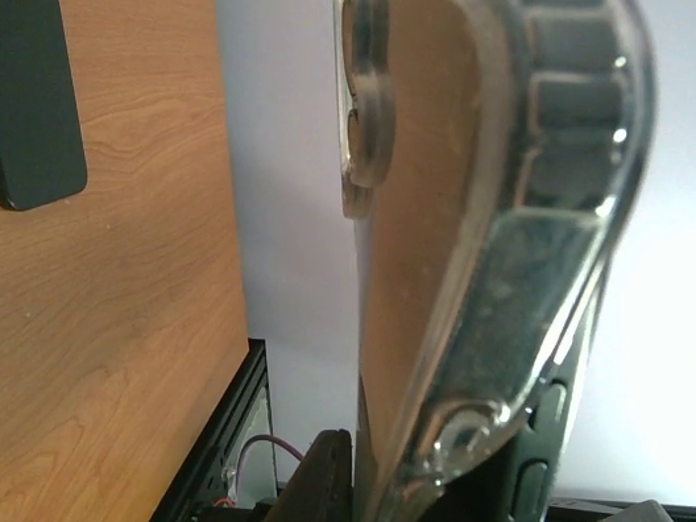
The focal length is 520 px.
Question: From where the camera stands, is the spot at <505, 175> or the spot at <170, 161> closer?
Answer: Should be the spot at <505, 175>.

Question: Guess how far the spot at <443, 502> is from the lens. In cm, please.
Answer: Depth: 6.4 cm.

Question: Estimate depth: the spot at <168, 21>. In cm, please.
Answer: About 46.0 cm.

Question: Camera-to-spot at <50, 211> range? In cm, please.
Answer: Looks like 31.3 cm.

